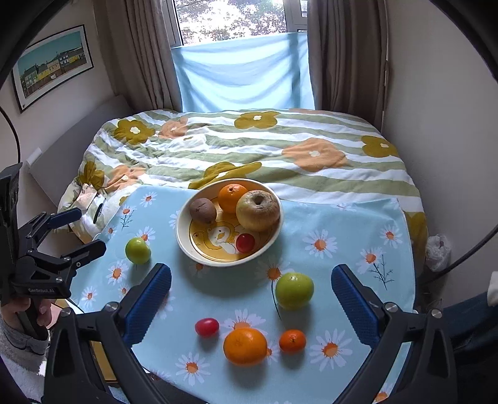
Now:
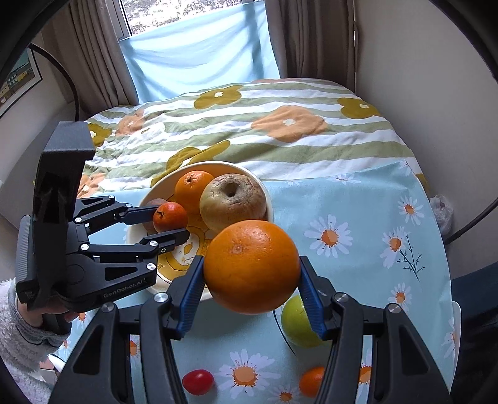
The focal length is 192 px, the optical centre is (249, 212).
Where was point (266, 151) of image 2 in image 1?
[291, 176]
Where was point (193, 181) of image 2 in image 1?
[233, 190]
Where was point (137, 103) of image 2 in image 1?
[181, 110]
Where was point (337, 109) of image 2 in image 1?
[359, 146]
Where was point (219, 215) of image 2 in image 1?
[249, 214]
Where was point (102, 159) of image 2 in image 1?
[143, 156]
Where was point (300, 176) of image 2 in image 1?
[313, 201]
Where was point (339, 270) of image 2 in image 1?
[321, 267]
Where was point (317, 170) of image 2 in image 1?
[330, 198]
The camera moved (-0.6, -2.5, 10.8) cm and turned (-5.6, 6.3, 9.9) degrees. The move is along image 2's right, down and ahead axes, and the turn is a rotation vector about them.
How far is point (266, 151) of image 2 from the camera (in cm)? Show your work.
Match in image 1: (291, 176)
Lens distortion: small
Corrected for the turn = (291, 176) rotated by (5.6, -6.3, -9.9) degrees = (262, 152)
Shift in x = 262 - 266 = -4 px, too small to triangulate
Depth ≈ 58.2 cm
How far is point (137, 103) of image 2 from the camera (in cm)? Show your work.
Match in image 1: (181, 110)
Lens distortion: too large to triangulate
Depth ≈ 118.2 cm
